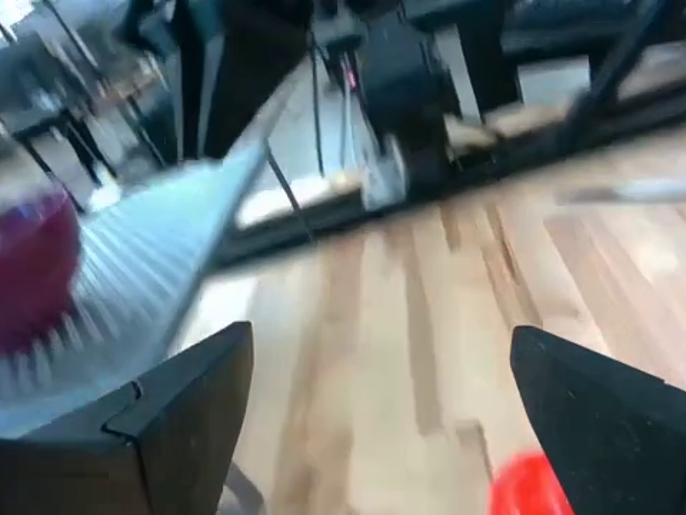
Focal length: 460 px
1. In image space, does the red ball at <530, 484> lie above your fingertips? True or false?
False.
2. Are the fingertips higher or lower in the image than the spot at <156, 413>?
Higher.
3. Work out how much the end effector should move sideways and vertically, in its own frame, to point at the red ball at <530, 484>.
3.0 inches to the right; 4.4 inches down.
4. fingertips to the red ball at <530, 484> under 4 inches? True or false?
False.
